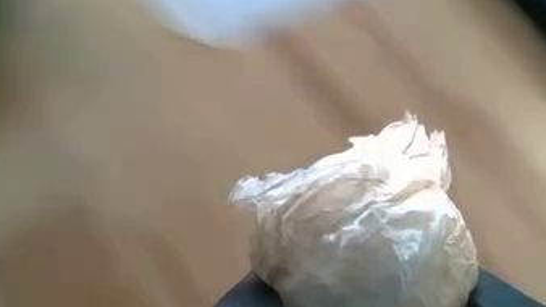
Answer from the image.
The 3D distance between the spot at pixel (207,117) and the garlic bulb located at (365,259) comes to 0.141 m.
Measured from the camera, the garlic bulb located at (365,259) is 0.078 m away.
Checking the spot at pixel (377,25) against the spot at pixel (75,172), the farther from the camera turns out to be the spot at pixel (377,25).
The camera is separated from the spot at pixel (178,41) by 0.220 m.
